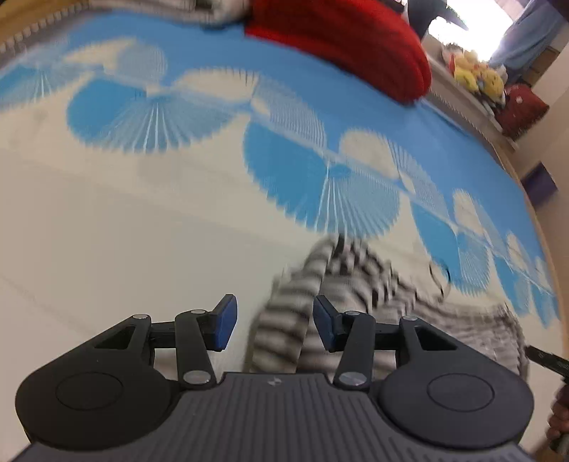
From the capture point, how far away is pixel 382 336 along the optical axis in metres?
0.091

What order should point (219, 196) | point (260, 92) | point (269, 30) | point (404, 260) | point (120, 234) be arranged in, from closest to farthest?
point (120, 234) → point (219, 196) → point (404, 260) → point (260, 92) → point (269, 30)

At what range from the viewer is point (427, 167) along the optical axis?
52.1 centimetres

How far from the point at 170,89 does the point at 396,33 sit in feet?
1.850

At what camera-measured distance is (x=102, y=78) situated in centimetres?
30.7

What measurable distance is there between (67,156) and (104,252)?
0.147m

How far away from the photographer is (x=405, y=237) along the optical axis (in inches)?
14.52

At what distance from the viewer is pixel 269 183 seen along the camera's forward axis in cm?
31.8

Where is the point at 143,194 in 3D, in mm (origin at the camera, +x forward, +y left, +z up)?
(251, 142, 46)

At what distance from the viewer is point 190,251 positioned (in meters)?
0.243

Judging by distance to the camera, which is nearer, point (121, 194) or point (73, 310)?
point (73, 310)

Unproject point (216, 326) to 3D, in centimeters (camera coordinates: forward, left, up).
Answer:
(9.9, 2.4, -3.5)

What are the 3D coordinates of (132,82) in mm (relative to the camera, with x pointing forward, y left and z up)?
(325, 235, 251)

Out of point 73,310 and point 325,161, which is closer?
point 73,310

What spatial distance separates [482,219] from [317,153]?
497mm

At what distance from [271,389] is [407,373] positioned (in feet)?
0.118

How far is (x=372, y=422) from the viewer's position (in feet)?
0.143

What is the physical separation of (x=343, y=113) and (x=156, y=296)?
0.472 meters

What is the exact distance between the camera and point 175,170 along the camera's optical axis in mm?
279

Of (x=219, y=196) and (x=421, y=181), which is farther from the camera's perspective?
(x=421, y=181)

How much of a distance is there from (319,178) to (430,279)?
22.5 cm

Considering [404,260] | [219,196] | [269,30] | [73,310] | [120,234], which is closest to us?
[73,310]

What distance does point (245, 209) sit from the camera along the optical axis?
0.287 m
